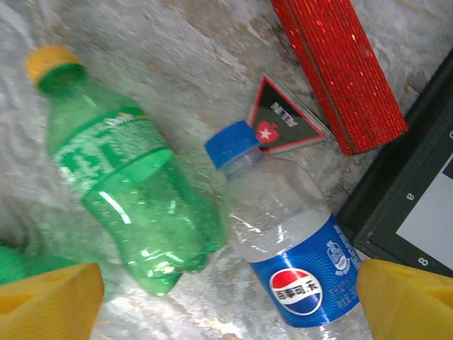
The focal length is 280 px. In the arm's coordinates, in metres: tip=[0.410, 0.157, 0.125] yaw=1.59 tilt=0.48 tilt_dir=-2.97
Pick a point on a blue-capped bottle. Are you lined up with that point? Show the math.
Blue-capped bottle: pixel (277, 217)
Going straight down, the gripper lands at: (238, 240)
Gap right in the image ≈ 0.020 m
Gap up in the image ≈ 0.013 m
Image right, in the arm's axes = (cos(yaw), sin(yaw)) = (cos(1.59), sin(1.59)) = (-0.019, 1.000)
Image up, in the arm's axes = (-sin(yaw), cos(yaw)) = (-1.000, -0.019)
Move = gap right * image right + gap up * image up = 0.020 * (-0.019, 1.000) + 0.013 * (-1.000, -0.019) = (-0.013, 0.020) m
Target = tip + move = (0.410, 0.157) + (-0.013, 0.020) = (0.397, 0.177) m
Distance to move = sqrt((-0.013)^2 + 0.020^2) = 0.024 m
Lined up (within 0.02 m)? 0.024 >= 0.02, so no
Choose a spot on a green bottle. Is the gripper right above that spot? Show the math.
Green bottle: pixel (114, 159)
Going straight down, the gripper lands at: (238, 240)
Gap right in the image ≈ -0.062 m
Gap up in the image ≈ 0.044 m
Image right, in the arm's axes = (cos(yaw), sin(yaw)) = (cos(1.59), sin(1.59)) = (-0.019, 1.000)
Image up, in the arm's axes = (-sin(yaw), cos(yaw)) = (-1.000, -0.019)
Move = gap right * image right + gap up * image up = -0.062 * (-0.019, 1.000) + 0.044 * (-1.000, -0.019) = (-0.043, -0.063) m
Target = tip + move = (0.410, 0.157) + (-0.043, -0.063) = (0.367, 0.094) m
Distance to move = sqrt((-0.043)^2 + (-0.063)^2) = 0.076 m
Lined up (within 0.02 m)? 0.076 >= 0.02, so no
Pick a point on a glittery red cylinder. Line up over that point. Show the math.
Glittery red cylinder: pixel (329, 42)
Going straight down, the gripper lands at: (238, 240)
Gap right in the image ≈ 0.053 m
Gap up in the image ≈ 0.108 m
Image right, in the arm's axes = (cos(yaw), sin(yaw)) = (cos(1.59), sin(1.59)) = (-0.019, 1.000)
Image up, in the arm's axes = (-sin(yaw), cos(yaw)) = (-1.000, -0.019)
Move = gap right * image right + gap up * image up = 0.053 * (-0.019, 1.000) + 0.108 * (-1.000, -0.019) = (-0.109, 0.051) m
Target = tip + move = (0.410, 0.157) + (-0.109, 0.051) = (0.301, 0.208) m
Distance to move = sqrt((-0.109)^2 + 0.051^2) = 0.120 m
Already lined up (within 0.02 m)? 0.120 >= 0.02, so no
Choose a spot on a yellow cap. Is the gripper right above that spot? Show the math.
Yellow cap: pixel (46, 58)
Going straight down, the gripper lands at: (238, 240)
Gap right in the image ≈ -0.110 m
Gap up in the image ≈ 0.105 m
Image right, in the arm's axes = (cos(yaw), sin(yaw)) = (cos(1.59), sin(1.59)) = (-0.019, 1.000)
Image up, in the arm's axes = (-sin(yaw), cos(yaw)) = (-1.000, -0.019)
Move = gap right * image right + gap up * image up = -0.110 * (-0.019, 1.000) + 0.105 * (-1.000, -0.019) = (-0.103, -0.112) m
Target = tip + move = (0.410, 0.157) + (-0.103, -0.112) = (0.307, 0.045) m
Distance to move = sqrt((-0.103)^2 + (-0.112)^2) = 0.152 m
Lined up (within 0.02 m)? 0.152 >= 0.02, so no
